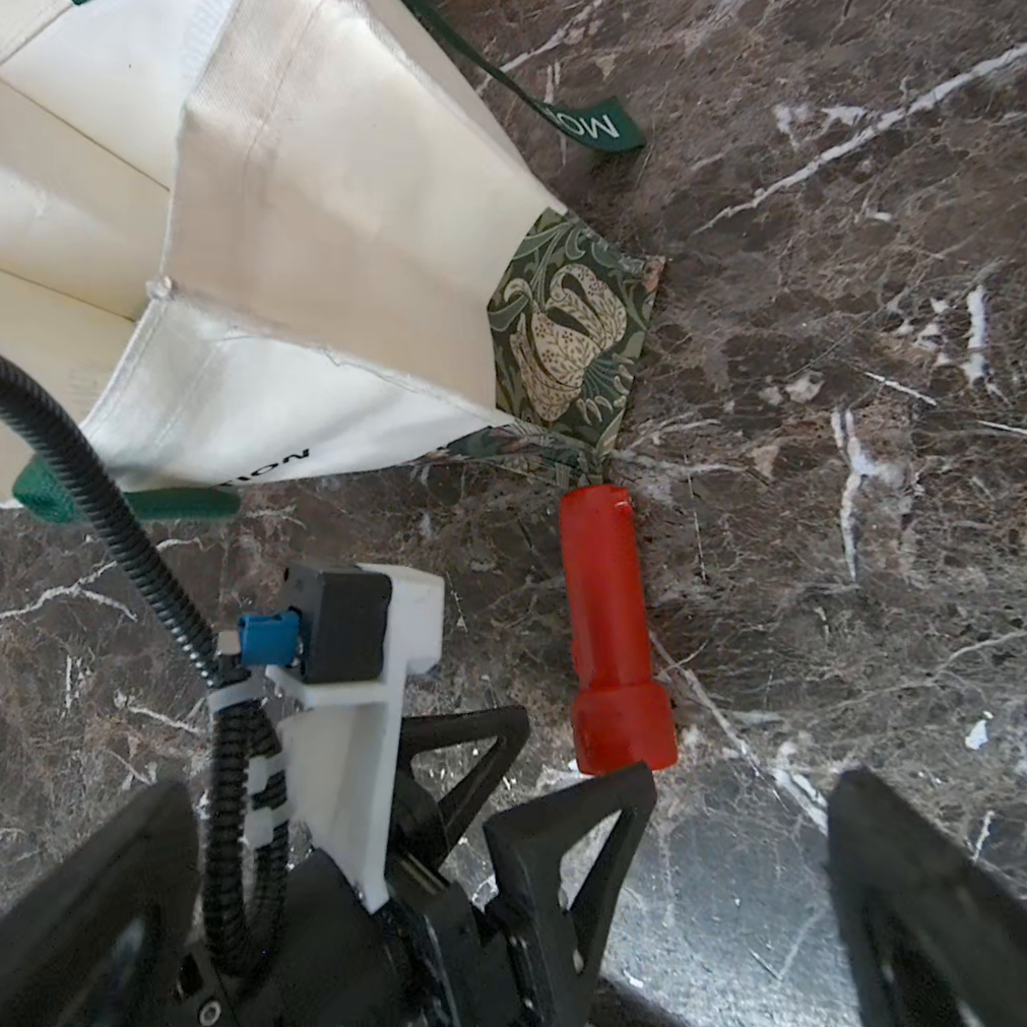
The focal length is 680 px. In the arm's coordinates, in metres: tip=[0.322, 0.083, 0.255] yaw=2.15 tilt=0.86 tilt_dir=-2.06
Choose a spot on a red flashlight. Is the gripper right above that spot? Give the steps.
Red flashlight: at (626, 730)
Going straight down, the gripper lands at: (786, 684)
Offset right in the image ~ -0.061 m
Offset up in the image ~ -0.018 m
Image right, in the arm's axes = (cos(yaw), sin(yaw)) = (cos(2.15), sin(2.15)) = (-0.547, 0.837)
Image up, in the arm's axes = (-sin(yaw), cos(yaw)) = (-0.837, -0.547)
Move = offset right * image right + offset up * image up = -0.061 * (-0.547, 0.837) + (-0.018) * (-0.837, -0.547) = (0.048, -0.041) m
Goal = tip + move = (0.322, 0.083) + (0.048, -0.041) = (0.370, 0.042) m
Length of the move = sqrt(0.048**2 + (-0.041)**2) = 0.063 m
Lined up (within 0.02 m)? 0.063 >= 0.02, so no
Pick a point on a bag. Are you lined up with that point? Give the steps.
Bag: at (205, 193)
Going straight down, the gripper lands at: (786, 684)
Offset right in the image ~ -0.117 m
Offset up in the image ~ 0.139 m
Image right, in the arm's axes = (cos(yaw), sin(yaw)) = (cos(2.15), sin(2.15)) = (-0.547, 0.837)
Image up, in the arm's axes = (-sin(yaw), cos(yaw)) = (-0.837, -0.547)
Move = offset right * image right + offset up * image up = -0.117 * (-0.547, 0.837) + 0.139 * (-0.837, -0.547) = (-0.052, -0.174) m
Goal = tip + move = (0.322, 0.083) + (-0.052, -0.174) = (0.270, -0.091) m
Length of the move = sqrt((-0.052)**2 + (-0.174)**2) = 0.182 m
Lined up (within 0.02 m)? 0.182 >= 0.02, so no
